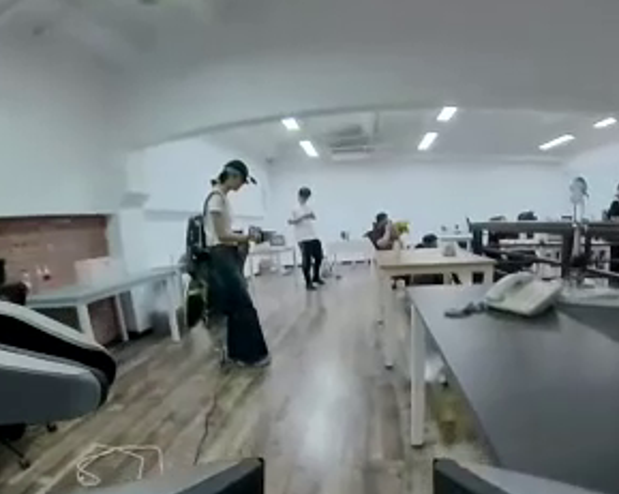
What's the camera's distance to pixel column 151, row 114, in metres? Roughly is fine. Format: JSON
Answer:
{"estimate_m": 3.2}
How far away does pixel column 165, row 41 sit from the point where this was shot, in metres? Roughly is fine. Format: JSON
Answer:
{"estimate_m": 3.1}
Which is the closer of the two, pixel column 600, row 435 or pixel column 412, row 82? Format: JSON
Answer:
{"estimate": "pixel column 600, row 435"}
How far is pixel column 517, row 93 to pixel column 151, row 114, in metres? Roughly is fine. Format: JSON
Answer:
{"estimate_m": 3.6}
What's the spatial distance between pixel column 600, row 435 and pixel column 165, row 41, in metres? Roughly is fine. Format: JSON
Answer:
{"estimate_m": 4.1}
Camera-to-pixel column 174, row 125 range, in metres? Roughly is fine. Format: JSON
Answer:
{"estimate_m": 3.1}
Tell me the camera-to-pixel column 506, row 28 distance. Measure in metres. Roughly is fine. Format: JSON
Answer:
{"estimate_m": 2.6}
